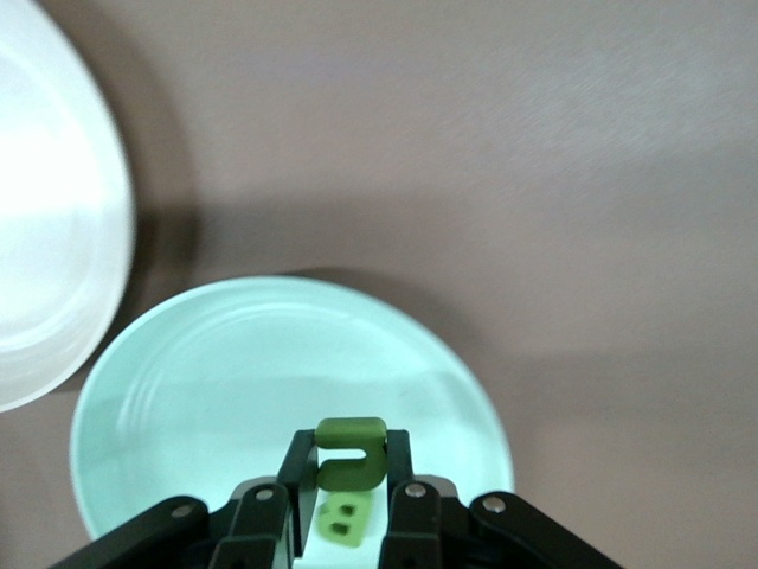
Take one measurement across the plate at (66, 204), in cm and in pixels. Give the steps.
Actual span ≈ 14.1 cm
Edge pixels: (66, 40), (66, 377)
Span in the image = 377 − 40 = 337 px
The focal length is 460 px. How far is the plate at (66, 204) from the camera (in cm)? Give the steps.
Depth = focal length × actual span / span in the image = 460 × 14.1 / 337 = 19.2 cm
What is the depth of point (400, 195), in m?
0.198
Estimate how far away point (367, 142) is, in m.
0.193
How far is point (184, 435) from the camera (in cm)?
22.5
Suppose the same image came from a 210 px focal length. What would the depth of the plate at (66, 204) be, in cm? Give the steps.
Depth = focal length × actual span / span in the image = 210 × 14.1 / 337 = 8.8 cm
